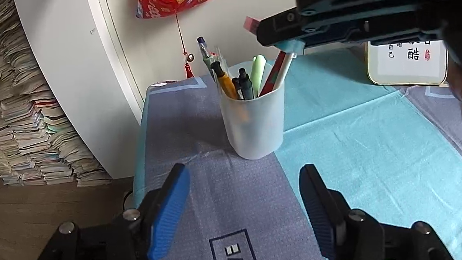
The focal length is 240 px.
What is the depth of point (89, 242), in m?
0.061
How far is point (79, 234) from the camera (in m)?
0.061
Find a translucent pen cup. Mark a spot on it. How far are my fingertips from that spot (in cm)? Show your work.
Where the fingertips would meet: pixel (247, 170), depth ~ 13.1 cm
Translucent pen cup: pixel (253, 122), depth ~ 24.6 cm
Forward = object depth - fingertip depth = 24.6 - 13.1 = 11.5 cm
Right of the fingertips ~ 0.7 cm
Down from the fingertips ~ -2.1 cm
Straight-line distance = sqrt(forward**2 + right**2 + down**2) = sqrt(11.5**2 + 0.7**2 + (-2.1)**2) = 11.7 cm
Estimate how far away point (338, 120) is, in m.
0.316
